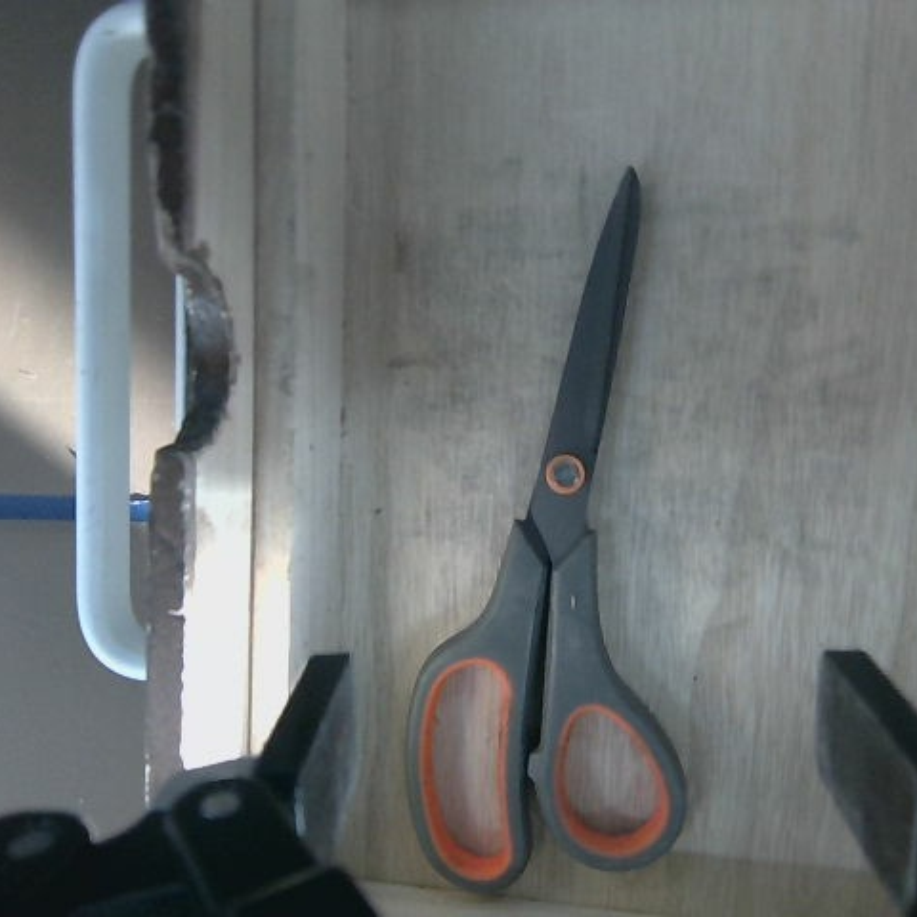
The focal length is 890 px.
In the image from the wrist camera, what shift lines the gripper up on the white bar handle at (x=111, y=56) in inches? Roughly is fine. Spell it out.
Left by four inches, up by five inches
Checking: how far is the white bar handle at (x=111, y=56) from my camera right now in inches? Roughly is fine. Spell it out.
Eight inches
